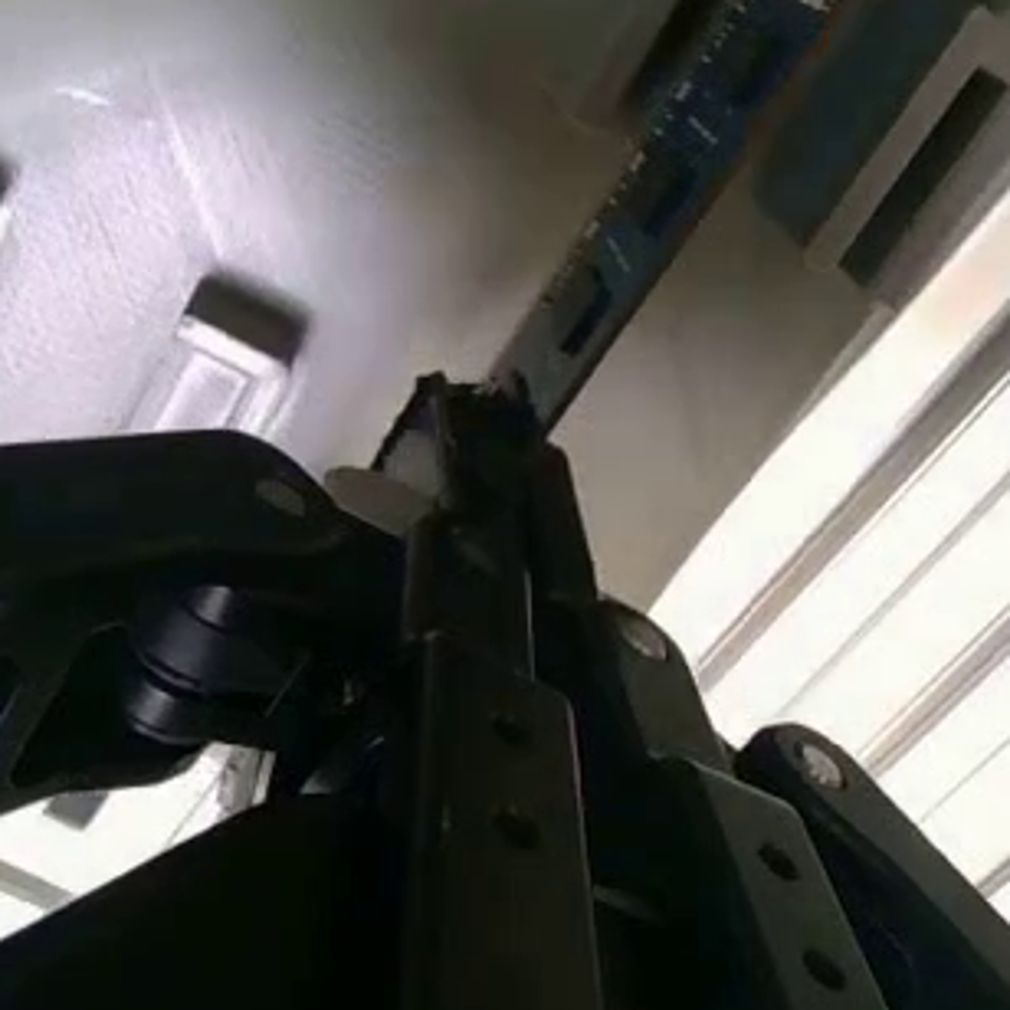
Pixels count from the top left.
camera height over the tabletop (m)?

0.186 m

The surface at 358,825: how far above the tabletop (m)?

0.118 m

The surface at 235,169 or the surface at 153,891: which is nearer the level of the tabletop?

the surface at 235,169

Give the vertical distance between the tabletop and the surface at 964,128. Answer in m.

0.023 m

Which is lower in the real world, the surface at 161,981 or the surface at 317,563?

the surface at 317,563

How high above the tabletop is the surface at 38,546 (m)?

0.102 m

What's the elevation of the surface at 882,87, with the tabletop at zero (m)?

0.017 m

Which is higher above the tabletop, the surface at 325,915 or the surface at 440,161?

the surface at 325,915

